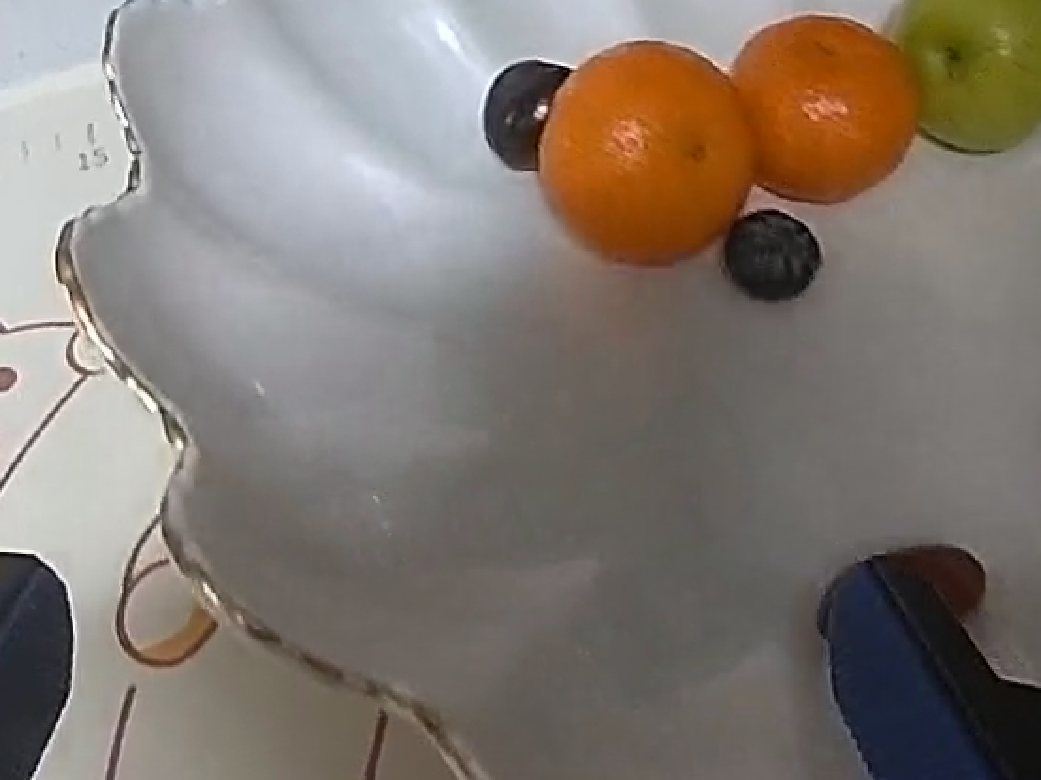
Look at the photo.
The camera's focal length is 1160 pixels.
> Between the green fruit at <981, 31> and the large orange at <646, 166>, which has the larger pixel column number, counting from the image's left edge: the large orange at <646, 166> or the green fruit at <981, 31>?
the green fruit
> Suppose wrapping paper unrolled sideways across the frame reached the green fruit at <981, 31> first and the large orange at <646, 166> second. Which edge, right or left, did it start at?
right
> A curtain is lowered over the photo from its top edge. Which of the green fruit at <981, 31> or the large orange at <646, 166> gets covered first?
the green fruit
